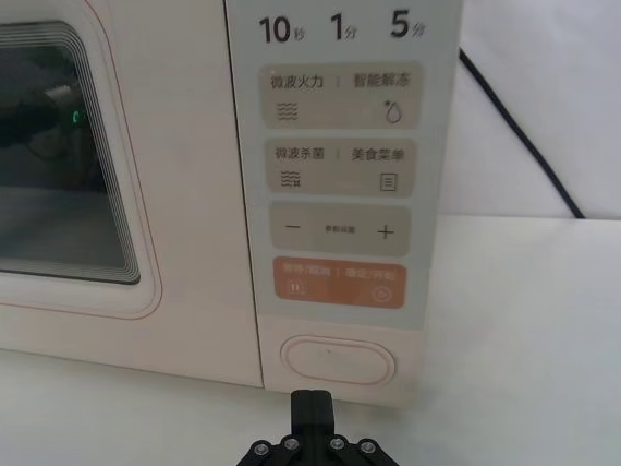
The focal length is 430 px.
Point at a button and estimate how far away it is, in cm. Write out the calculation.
Position in the image: (323, 359)
Edge pixels: (282, 354), (394, 367)
Size in pixels = sqrt((394 - 282)**2 + (367 - 354)**2) = 113 px
Actual size ~ 5.6 cm
Distance from the camera = focal length * actual size / size in pixels = 430 * 5.6 / 113 = 21.3 cm
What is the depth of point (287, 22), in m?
0.144
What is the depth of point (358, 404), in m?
0.243
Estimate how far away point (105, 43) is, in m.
0.163
